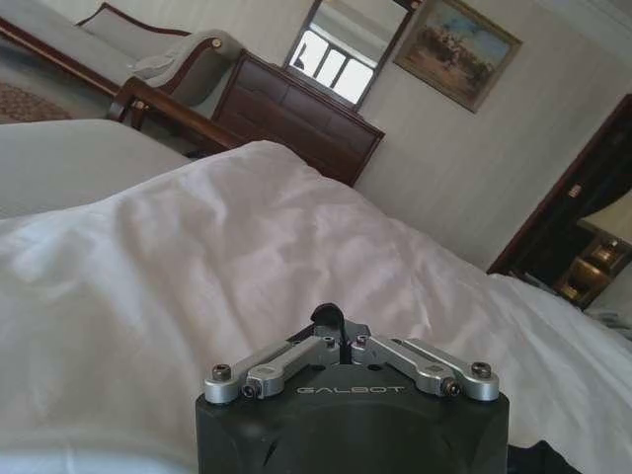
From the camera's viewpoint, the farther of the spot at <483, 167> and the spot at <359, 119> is the spot at <483, 167>.
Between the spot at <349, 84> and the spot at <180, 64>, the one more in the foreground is the spot at <180, 64>.
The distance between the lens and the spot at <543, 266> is 3.37 m.
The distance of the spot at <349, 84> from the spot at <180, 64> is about 1.31 m.
